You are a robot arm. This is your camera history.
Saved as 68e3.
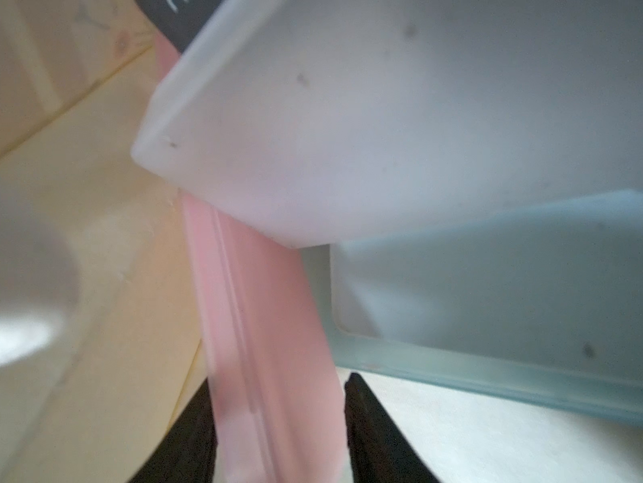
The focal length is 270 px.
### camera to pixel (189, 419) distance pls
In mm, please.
69 mm

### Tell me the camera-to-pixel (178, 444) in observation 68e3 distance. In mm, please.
62 mm

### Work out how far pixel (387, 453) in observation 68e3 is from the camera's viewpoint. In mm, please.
65 mm

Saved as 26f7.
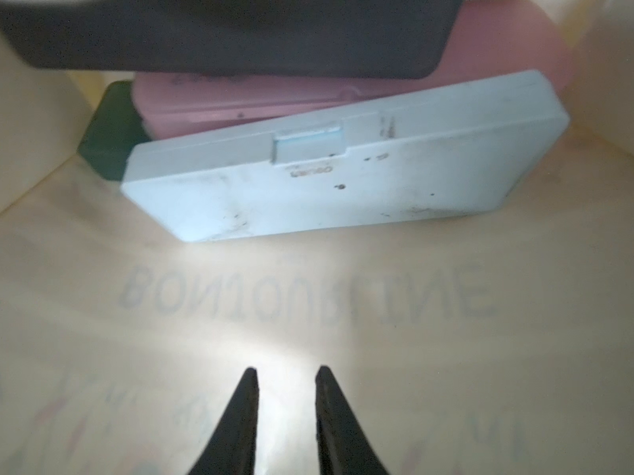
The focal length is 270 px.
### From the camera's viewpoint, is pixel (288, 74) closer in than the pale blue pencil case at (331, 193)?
yep

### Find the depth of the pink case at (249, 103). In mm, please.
131 mm

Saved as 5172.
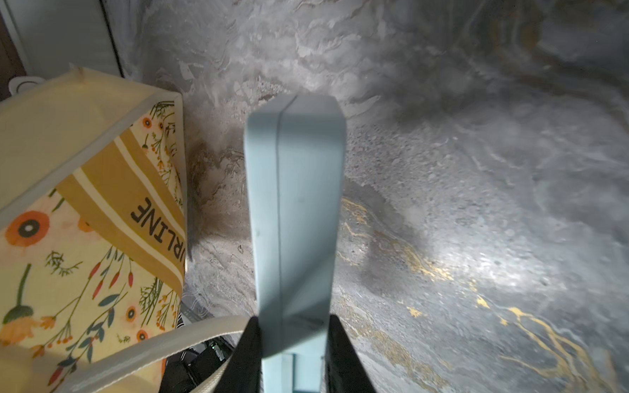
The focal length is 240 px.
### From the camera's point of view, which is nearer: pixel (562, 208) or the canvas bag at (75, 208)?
pixel (562, 208)

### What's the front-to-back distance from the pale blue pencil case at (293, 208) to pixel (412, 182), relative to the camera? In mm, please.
91 mm

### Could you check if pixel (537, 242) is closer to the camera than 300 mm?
yep

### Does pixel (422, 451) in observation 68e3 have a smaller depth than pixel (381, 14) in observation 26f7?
nope

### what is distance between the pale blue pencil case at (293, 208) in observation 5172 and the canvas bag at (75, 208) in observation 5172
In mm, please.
220 mm

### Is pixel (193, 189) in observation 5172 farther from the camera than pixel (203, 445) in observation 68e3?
yep

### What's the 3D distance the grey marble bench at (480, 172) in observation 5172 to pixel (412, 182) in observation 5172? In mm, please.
35 mm

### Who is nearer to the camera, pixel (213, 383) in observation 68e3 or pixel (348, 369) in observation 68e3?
pixel (213, 383) in observation 68e3

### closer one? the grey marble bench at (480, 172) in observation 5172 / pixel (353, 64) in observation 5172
the grey marble bench at (480, 172) in observation 5172

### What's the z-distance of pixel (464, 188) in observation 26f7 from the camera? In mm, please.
151 mm

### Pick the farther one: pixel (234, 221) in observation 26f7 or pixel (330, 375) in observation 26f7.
pixel (234, 221) in observation 26f7

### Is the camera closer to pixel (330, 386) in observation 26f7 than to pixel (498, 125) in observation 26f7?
yep

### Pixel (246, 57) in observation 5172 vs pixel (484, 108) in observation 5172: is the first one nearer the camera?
nope

